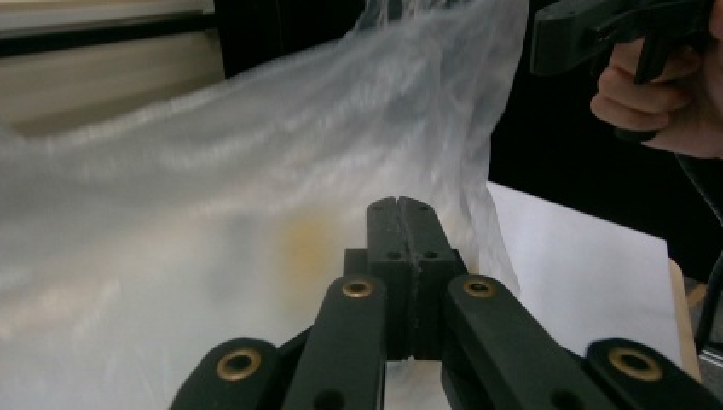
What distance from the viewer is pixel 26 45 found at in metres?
0.780

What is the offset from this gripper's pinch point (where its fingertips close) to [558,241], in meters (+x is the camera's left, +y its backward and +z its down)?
(-0.246, -0.365, 0.040)

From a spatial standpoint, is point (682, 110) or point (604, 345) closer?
point (604, 345)

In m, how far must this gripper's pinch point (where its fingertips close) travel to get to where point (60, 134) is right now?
1.529

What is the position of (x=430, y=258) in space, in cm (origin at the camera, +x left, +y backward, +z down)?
(-1.5, -8.1, 1.2)

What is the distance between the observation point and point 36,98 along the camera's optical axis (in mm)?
1138

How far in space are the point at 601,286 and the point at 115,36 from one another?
1146 millimetres

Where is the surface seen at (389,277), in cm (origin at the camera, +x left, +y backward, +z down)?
(-0.6, -8.0, 1.6)

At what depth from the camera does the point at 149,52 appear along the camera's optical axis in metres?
1.391

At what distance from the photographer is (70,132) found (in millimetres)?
1252

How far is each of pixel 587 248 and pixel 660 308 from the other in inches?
3.89

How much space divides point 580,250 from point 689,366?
158mm

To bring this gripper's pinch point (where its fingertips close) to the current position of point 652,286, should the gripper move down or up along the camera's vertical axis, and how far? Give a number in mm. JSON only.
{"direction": "down", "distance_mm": 87}

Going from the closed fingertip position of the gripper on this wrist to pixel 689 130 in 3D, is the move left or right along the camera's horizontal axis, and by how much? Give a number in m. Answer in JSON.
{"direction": "right", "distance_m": 0.189}

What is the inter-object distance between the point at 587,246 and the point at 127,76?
1542mm

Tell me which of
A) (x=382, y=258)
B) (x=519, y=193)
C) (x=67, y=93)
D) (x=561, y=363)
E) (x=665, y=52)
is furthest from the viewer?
(x=67, y=93)

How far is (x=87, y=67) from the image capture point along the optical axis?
1.226 metres

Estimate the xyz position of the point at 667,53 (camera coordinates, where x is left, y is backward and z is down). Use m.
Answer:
(-0.144, -0.173, -0.071)

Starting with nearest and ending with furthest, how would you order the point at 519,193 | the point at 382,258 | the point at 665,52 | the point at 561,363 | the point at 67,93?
the point at 561,363 < the point at 382,258 < the point at 665,52 < the point at 519,193 < the point at 67,93

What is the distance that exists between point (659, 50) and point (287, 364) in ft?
0.684

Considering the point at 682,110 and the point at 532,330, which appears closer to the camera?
the point at 532,330

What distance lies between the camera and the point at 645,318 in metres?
0.387

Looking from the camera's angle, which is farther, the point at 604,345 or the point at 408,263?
the point at 408,263

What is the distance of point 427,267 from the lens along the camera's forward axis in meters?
0.080

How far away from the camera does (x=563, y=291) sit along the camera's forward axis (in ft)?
1.339

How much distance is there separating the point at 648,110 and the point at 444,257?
0.202 metres

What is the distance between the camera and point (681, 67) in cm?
19.0
